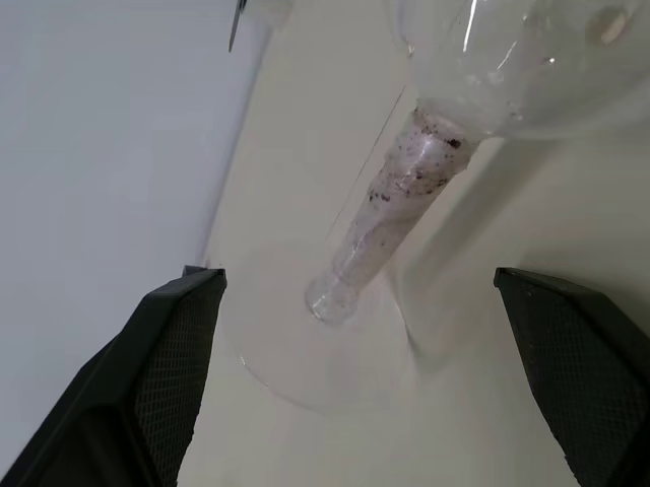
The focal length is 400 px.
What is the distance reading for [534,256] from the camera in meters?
0.109

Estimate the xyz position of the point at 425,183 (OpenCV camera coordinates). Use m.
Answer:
(0.026, -0.015, 0.098)

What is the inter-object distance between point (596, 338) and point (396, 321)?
0.103 meters

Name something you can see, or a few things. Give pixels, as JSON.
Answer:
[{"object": "bowl", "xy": [527, 56]}]

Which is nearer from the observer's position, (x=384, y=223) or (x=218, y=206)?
(x=384, y=223)

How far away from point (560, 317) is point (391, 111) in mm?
163

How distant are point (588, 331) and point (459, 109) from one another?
0.050m

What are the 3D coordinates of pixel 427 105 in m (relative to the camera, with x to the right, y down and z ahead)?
(0.024, -0.031, 0.088)

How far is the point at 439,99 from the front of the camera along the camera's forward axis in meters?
0.086

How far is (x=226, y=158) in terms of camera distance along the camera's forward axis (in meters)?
0.651

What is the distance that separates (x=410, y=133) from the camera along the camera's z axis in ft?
0.312

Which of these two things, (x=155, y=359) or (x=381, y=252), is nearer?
(x=155, y=359)

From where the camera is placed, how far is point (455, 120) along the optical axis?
3.41 inches

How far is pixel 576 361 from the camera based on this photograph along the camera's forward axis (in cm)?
7.1

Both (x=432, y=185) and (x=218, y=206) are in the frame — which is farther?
(x=218, y=206)

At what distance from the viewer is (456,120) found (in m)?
0.087

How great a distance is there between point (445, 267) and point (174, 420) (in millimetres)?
105

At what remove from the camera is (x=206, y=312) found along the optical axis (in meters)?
0.086
